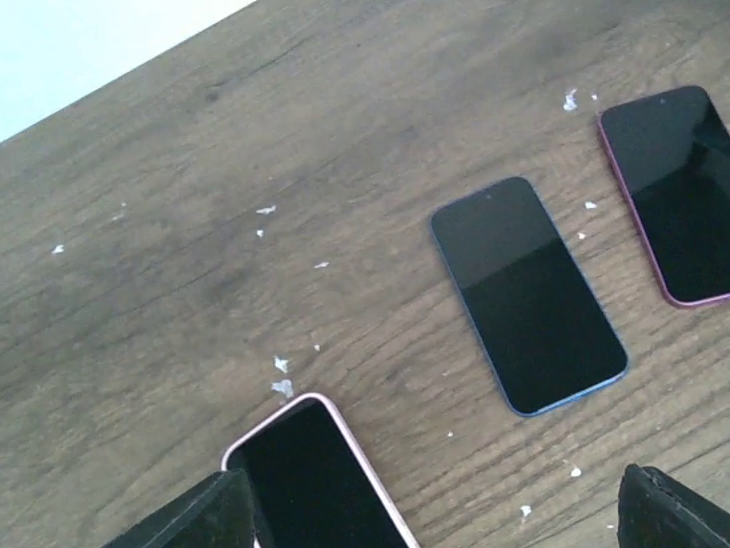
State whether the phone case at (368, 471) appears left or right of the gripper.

Left

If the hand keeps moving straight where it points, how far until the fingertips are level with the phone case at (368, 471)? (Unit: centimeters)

15.2 centimeters

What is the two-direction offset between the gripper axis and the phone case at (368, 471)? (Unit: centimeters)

3.6 centimeters left, 13.0 centimeters down

